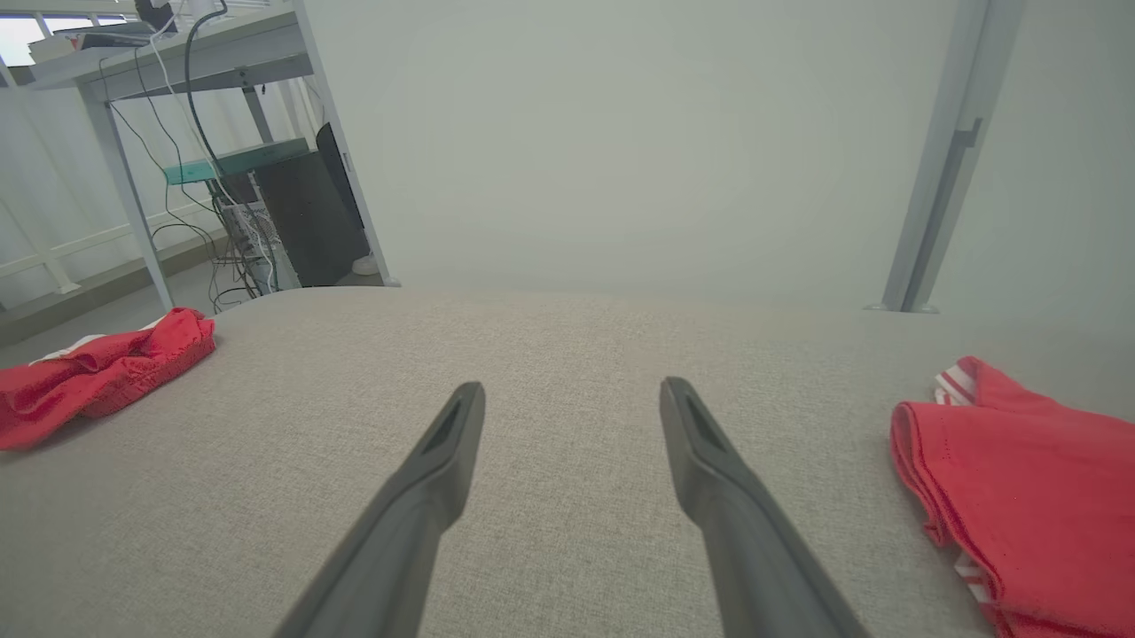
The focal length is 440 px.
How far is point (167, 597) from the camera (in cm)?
23.3
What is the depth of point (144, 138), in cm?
208.7
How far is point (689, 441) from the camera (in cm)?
8.7
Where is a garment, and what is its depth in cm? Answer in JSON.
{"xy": [89, 382], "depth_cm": 36.6}
